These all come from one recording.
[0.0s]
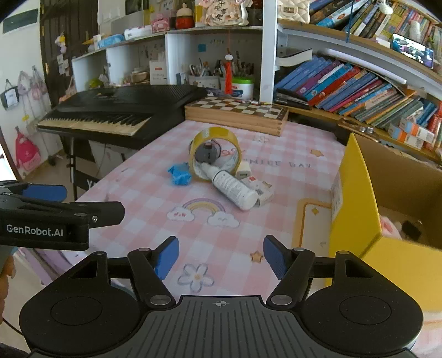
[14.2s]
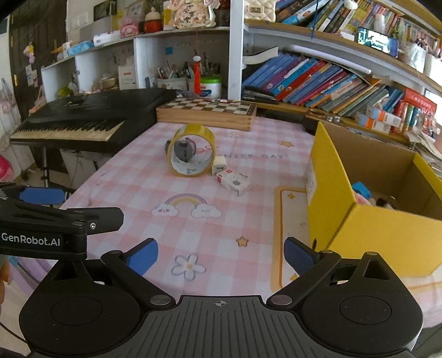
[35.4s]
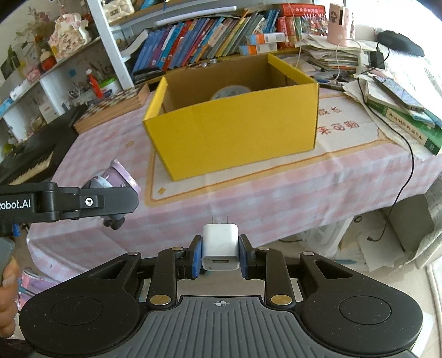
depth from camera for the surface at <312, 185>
around 28.3 cm

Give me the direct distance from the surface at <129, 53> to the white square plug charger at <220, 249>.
around 79.7 cm

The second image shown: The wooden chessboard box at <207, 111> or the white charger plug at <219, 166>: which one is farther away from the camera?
the wooden chessboard box

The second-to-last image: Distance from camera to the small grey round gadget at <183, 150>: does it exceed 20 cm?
yes

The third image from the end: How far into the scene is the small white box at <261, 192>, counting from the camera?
around 31.1 cm

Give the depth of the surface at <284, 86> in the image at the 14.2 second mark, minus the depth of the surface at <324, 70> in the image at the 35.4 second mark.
9.6 cm

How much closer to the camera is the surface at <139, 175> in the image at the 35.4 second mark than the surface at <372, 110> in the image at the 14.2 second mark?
18.0 cm

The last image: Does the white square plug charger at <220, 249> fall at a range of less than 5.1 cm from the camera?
no

